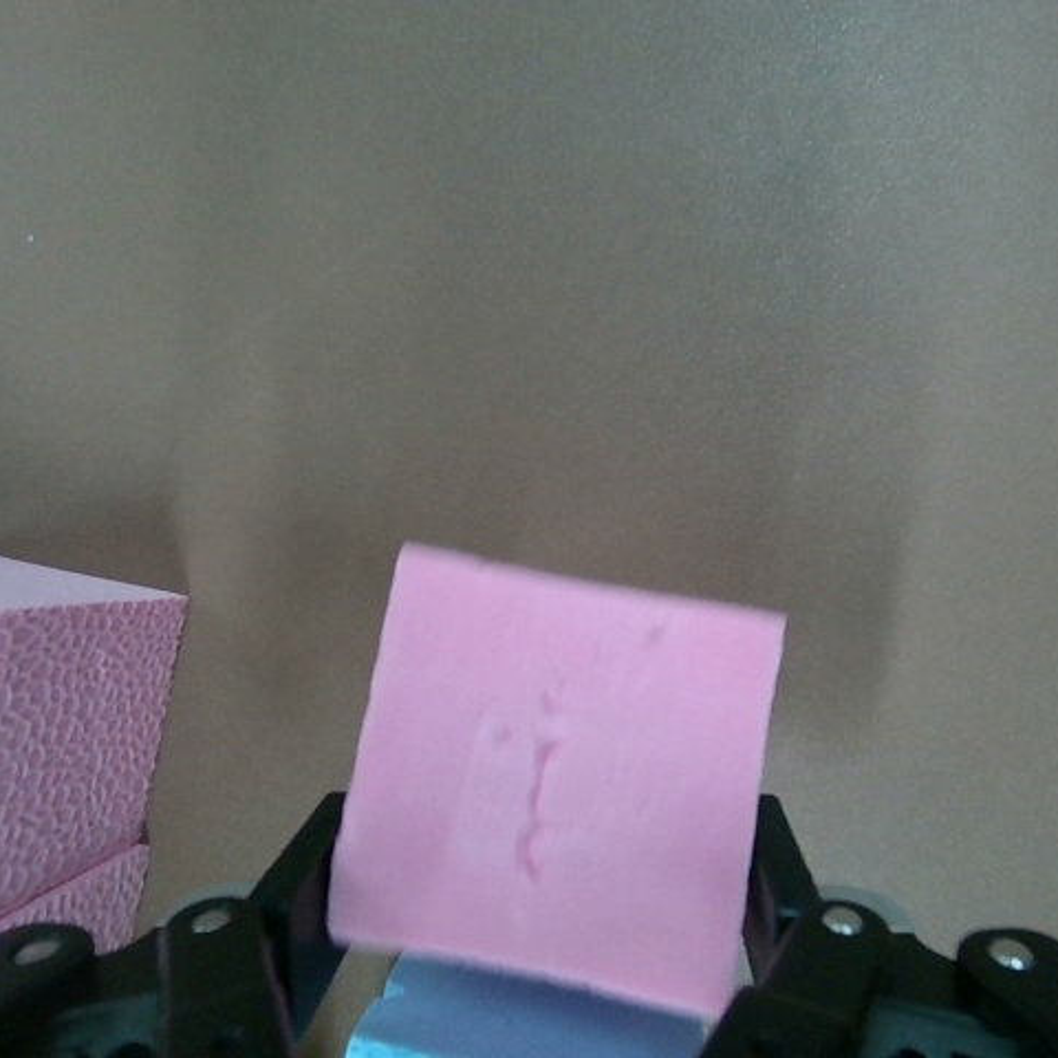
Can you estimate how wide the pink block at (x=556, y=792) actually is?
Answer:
roughly 60 mm
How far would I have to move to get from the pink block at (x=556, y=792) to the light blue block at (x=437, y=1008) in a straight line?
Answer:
roughly 44 mm
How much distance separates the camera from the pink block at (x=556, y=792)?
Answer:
roughly 128 mm
